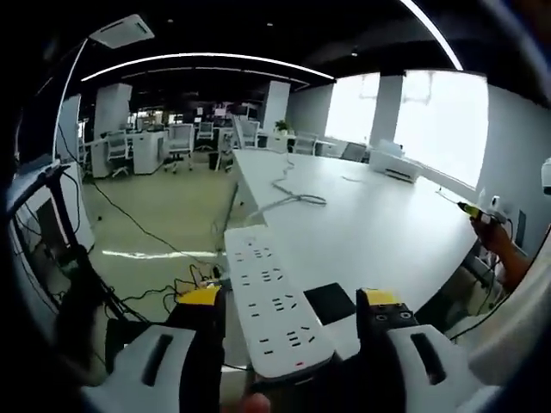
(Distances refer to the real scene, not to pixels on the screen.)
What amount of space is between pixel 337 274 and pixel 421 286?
151 millimetres

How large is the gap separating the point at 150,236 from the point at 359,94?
4.572m

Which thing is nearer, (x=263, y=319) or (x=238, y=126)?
(x=263, y=319)

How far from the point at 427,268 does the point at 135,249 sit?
1695 millimetres

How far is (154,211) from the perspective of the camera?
159.6cm

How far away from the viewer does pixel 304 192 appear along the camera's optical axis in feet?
1.736

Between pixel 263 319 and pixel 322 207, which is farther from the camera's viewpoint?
pixel 322 207

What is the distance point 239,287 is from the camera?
0.180m

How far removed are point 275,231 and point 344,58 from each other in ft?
13.536

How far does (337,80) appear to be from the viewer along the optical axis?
3.936 m

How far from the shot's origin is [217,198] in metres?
2.156

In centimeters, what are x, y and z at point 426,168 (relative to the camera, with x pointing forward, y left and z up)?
(216.4, -216.8, 59.2)

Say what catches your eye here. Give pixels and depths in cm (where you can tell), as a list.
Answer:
- white table [387,232]: 36.6 cm
- cable [287,194]
- power strip [274,305]: 16.2 cm

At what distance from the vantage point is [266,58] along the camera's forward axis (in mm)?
3003

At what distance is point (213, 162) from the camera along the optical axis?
3314mm

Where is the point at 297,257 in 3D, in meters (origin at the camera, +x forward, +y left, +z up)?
(0.256, -0.015, -0.075)

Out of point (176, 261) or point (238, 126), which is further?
point (238, 126)

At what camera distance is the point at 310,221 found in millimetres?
366
